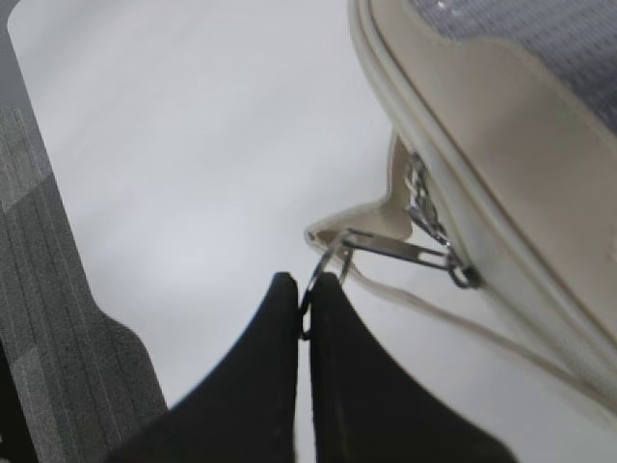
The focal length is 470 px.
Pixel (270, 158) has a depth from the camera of 0.25m.
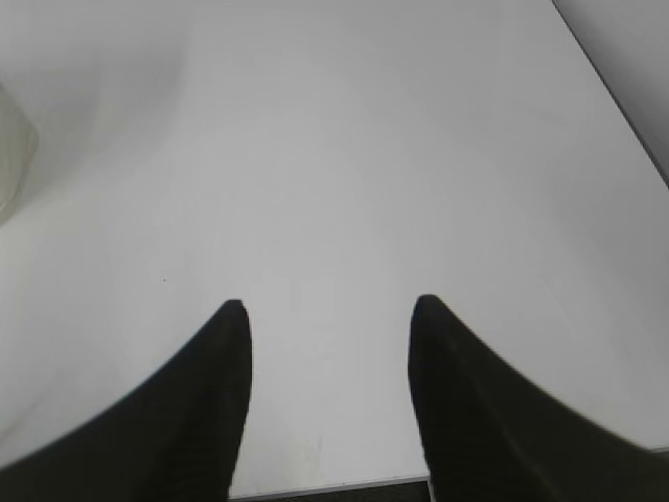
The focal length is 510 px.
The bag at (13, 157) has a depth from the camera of 0.41m.
